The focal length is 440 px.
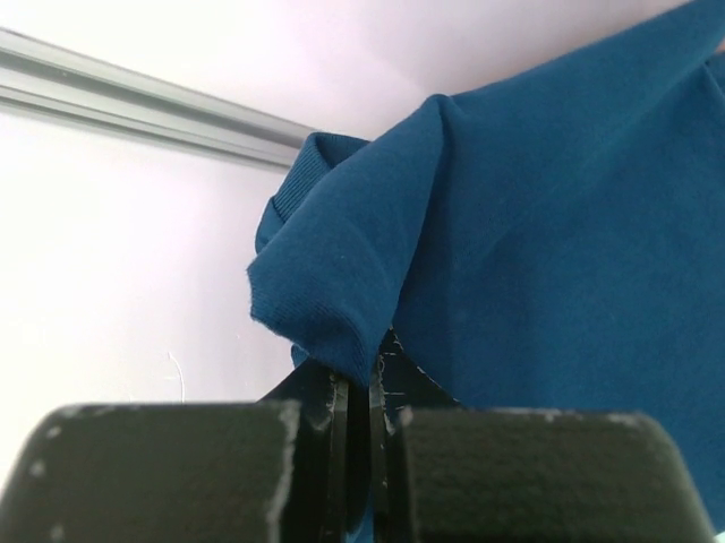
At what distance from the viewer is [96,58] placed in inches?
9.20

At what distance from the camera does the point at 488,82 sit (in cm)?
29.7

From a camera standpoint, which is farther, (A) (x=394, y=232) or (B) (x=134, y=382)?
(B) (x=134, y=382)

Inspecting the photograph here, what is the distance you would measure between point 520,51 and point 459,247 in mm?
173

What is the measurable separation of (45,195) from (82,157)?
0.098ft

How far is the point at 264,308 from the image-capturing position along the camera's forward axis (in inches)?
3.85

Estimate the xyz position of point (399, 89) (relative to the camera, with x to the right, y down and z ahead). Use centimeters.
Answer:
(2.2, -12.6, 30.0)

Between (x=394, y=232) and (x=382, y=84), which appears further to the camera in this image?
(x=382, y=84)

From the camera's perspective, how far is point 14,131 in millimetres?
228

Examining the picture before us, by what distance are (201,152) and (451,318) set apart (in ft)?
0.725

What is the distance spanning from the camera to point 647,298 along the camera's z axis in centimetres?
20.5

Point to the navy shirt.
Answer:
(544, 250)

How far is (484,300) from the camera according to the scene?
17.8cm

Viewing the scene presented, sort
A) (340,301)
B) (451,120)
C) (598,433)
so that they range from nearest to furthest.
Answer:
(598,433) → (340,301) → (451,120)

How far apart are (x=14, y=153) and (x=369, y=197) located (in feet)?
0.712

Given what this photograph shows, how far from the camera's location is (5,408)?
209mm

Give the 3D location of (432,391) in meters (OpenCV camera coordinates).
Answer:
(0.013, 0.023, 0.086)

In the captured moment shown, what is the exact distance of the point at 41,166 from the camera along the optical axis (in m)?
0.235
